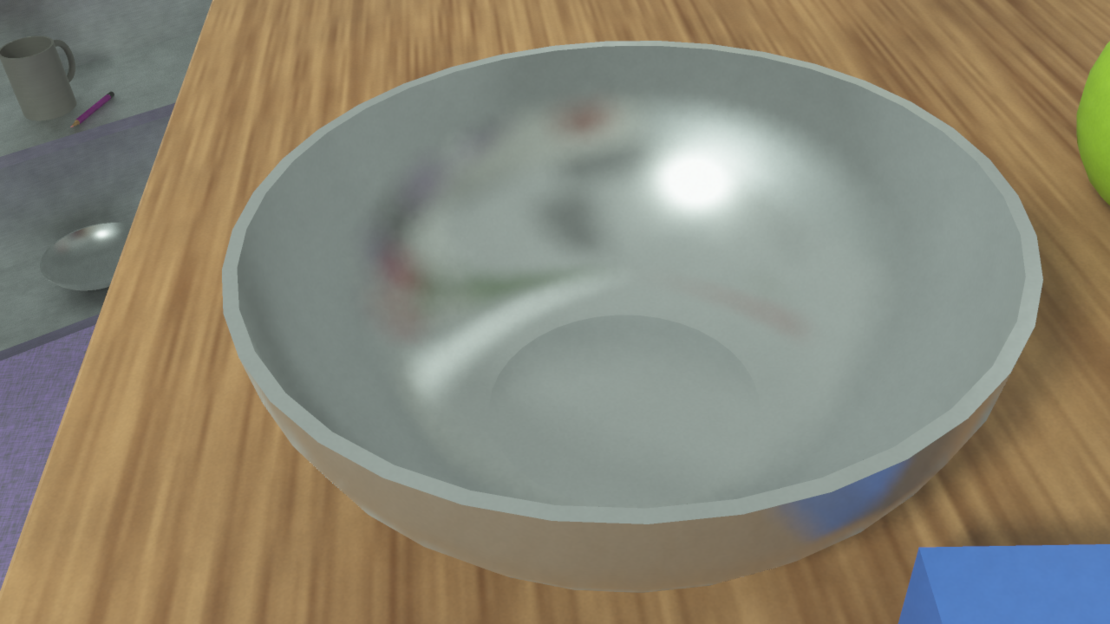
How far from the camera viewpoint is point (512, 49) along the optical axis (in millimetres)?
412

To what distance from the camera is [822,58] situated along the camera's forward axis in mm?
393

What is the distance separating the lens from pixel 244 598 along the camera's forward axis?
0.218m

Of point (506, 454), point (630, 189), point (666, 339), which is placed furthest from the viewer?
point (630, 189)

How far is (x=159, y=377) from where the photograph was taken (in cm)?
27.3

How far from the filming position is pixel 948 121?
0.353m

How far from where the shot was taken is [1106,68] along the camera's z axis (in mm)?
279

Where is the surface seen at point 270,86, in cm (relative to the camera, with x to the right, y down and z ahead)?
(-10.8, -8.6, 39.9)

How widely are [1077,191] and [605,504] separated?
0.622ft

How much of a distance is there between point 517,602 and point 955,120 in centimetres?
23.5

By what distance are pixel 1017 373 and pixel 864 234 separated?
0.168 ft

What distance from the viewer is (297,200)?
0.242 meters

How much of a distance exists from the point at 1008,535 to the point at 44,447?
156.2 cm

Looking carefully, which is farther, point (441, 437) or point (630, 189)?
point (630, 189)

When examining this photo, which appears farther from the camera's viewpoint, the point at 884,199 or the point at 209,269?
the point at 209,269

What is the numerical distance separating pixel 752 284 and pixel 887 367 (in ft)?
0.160

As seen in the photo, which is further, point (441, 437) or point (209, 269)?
point (209, 269)

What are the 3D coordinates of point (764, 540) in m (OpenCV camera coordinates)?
(0.033, 0.035, 0.162)

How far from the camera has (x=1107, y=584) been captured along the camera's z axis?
0.565 ft

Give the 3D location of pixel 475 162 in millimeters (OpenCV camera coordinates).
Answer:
(-21, -40, 282)

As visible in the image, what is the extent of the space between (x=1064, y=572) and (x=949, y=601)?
2.1cm

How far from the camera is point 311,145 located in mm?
245

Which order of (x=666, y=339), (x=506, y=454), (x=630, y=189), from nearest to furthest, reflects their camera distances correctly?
(x=506, y=454), (x=666, y=339), (x=630, y=189)
